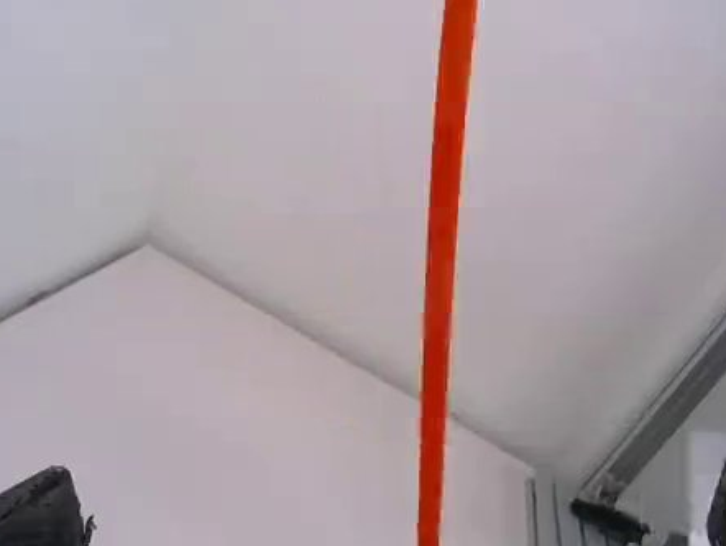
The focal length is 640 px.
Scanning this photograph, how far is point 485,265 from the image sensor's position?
35.97 inches

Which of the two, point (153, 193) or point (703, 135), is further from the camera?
point (153, 193)

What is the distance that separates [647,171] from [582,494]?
0.460 metres

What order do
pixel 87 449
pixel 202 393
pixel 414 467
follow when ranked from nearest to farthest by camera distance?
pixel 87 449
pixel 202 393
pixel 414 467

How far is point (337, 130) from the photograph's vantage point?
0.903 meters

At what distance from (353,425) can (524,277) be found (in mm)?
316

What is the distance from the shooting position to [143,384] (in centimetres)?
73.7

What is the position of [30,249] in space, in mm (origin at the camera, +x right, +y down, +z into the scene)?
(-368, -27, 725)

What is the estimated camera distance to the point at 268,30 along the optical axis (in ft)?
2.896

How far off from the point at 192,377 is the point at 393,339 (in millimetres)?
317

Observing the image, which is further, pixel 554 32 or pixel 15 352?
pixel 554 32

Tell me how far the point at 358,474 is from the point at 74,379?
340mm

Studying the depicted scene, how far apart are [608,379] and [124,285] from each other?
27.45 inches

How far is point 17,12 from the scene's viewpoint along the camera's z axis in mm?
532

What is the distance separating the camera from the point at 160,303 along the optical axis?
2.900 feet

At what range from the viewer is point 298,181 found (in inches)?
36.87

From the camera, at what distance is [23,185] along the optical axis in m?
0.656

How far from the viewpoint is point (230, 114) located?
92.8 centimetres

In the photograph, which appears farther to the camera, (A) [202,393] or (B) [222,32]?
(B) [222,32]

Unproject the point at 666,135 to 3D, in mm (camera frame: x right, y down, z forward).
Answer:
(395, -179, 812)

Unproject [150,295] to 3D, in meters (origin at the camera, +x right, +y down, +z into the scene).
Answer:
(-0.291, 0.030, 0.893)

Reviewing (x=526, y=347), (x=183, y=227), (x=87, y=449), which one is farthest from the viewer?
(x=183, y=227)

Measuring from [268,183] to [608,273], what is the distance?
1.650 ft
